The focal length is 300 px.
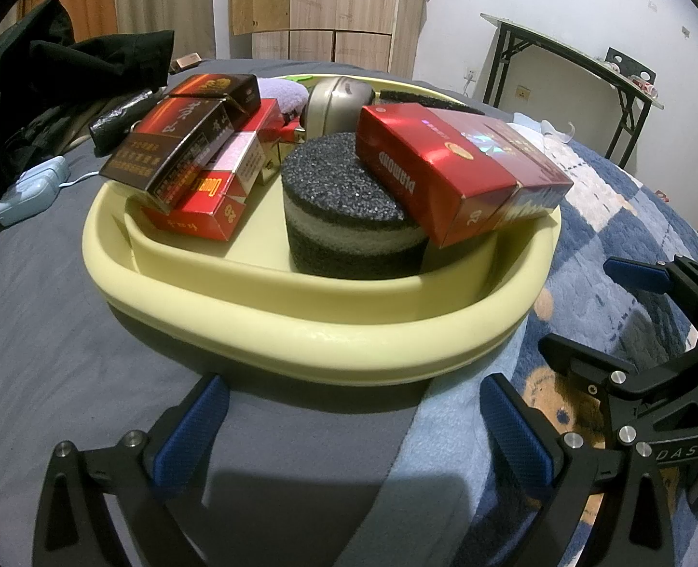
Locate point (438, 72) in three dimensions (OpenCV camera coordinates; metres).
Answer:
(0.559, -1.347, 1.484)

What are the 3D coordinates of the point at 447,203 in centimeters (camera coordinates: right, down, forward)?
(2.7, -2.2, 7.7)

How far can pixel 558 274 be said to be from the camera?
5.51 inches

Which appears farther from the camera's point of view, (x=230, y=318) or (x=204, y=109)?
(x=204, y=109)

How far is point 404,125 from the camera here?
0.09 metres

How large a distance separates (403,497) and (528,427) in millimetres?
47

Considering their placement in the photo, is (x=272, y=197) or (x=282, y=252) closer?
(x=282, y=252)

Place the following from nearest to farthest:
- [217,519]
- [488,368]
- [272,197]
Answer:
1. [217,519]
2. [488,368]
3. [272,197]

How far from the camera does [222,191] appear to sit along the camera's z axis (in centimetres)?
12.9

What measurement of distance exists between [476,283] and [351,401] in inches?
2.64

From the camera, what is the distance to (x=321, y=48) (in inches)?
53.88

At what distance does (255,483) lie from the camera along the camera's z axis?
85mm

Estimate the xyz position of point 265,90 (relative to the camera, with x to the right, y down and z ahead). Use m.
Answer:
(-0.055, -0.128, 0.162)

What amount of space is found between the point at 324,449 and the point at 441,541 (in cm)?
5.5

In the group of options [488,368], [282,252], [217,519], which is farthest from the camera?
[282,252]

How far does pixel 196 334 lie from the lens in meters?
0.09

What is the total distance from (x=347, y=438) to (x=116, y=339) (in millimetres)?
122

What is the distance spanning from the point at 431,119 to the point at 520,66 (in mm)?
1912

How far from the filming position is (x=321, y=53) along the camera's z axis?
4.571ft

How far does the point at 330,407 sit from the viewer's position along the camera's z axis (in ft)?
0.34

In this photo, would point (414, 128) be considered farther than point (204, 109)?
No

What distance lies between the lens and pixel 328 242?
10.5 centimetres

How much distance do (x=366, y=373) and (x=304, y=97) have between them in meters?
0.17
